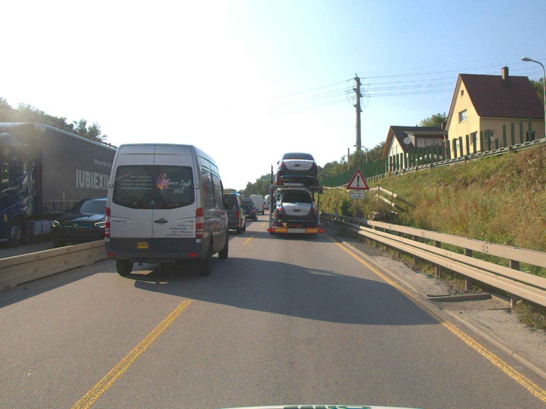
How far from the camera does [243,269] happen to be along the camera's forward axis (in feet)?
42.4

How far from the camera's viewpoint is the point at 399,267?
12.9 m

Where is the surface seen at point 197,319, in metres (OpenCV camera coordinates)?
(-0.99, 1.45, 7.34)

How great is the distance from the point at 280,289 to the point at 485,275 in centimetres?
358

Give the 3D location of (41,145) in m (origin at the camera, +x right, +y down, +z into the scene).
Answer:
(-8.12, -2.00, 19.74)

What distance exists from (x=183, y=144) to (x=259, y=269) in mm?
3875

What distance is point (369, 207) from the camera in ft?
105

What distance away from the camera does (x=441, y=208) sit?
21842mm

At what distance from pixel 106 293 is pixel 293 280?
362 centimetres

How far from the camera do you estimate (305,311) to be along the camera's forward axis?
8.03m

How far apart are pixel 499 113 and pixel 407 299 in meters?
52.2

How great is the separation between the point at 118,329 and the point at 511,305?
5.59m

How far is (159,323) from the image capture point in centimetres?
711

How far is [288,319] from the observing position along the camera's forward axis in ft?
24.3

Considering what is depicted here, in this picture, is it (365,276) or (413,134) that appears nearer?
(365,276)

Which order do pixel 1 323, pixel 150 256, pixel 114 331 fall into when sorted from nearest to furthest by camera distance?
1. pixel 114 331
2. pixel 1 323
3. pixel 150 256

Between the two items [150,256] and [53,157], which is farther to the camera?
[53,157]

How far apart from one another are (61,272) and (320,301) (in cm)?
629

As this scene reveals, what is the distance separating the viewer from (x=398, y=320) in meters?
7.27

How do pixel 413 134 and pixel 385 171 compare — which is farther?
pixel 413 134

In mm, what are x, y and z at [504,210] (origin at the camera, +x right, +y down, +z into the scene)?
(6985, 176, 16341)

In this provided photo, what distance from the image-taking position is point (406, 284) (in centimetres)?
1065

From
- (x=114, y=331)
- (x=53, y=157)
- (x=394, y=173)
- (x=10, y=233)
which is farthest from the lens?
(x=394, y=173)
